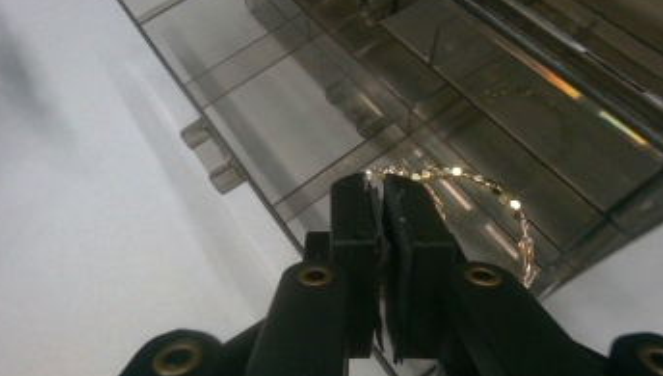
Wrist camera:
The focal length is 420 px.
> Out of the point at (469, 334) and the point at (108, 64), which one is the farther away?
The point at (108, 64)
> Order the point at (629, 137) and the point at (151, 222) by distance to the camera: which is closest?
The point at (629, 137)
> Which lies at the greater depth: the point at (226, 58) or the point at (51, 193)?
The point at (226, 58)
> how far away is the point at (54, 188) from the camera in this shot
214 millimeters
